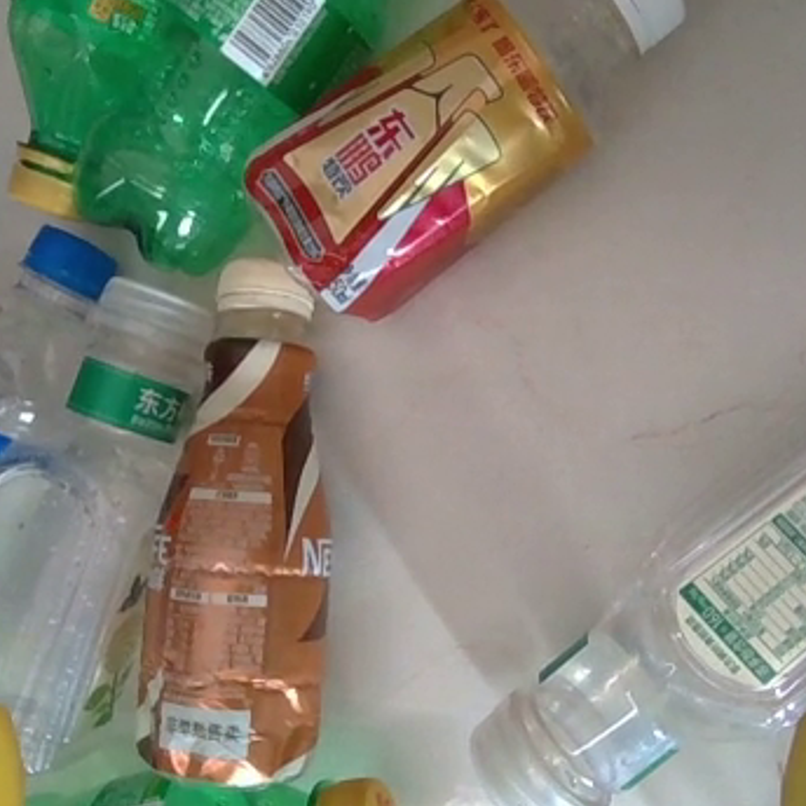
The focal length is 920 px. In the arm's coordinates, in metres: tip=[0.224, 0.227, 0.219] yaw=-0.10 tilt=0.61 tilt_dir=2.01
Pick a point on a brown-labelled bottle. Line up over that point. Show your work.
Brown-labelled bottle: at (233, 577)
Where the gripper would land: (622, 567)
Error right in the picture: about -0.106 m
Error up in the picture: about -0.003 m
Picture right, in the arm's axes = (cos(yaw), sin(yaw)) = (cos(-0.10), sin(-0.10)) = (0.995, -0.100)
Picture up, in the arm's axes = (-sin(yaw), cos(yaw)) = (0.100, 0.995)
Move = error right * picture right + error up * picture up = -0.106 * (0.995, -0.100) + (-0.003) * (0.100, 0.995) = (-0.106, 0.008) m
New position = tip + move = (0.224, 0.227) + (-0.106, 0.008) = (0.118, 0.235) m
Distance to move = sqrt((-0.106)^2 + 0.008^2) = 0.106 m
Lined up already (within 0.02 m)? 0.106 >= 0.02, so no
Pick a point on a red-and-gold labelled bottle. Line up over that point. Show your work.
Red-and-gold labelled bottle: at (432, 146)
Where the gripper would land: (622, 567)
Error right in the picture: about -0.045 m
Error up in the picture: about 0.118 m
Picture right, in the arm's axes = (cos(yaw), sin(yaw)) = (cos(-0.10), sin(-0.10)) = (0.995, -0.100)
Picture up, in the arm's axes = (-sin(yaw), cos(yaw)) = (0.100, 0.995)
Move = error right * picture right + error up * picture up = -0.045 * (0.995, -0.100) + 0.118 * (0.100, 0.995) = (-0.033, 0.122) m
New position = tip + move = (0.224, 0.227) + (-0.033, 0.122) = (0.191, 0.349) m
Distance to move = sqrt((-0.033)^2 + 0.122^2) = 0.126 m
Lined up already (within 0.02 m)? 0.126 >= 0.02, so no
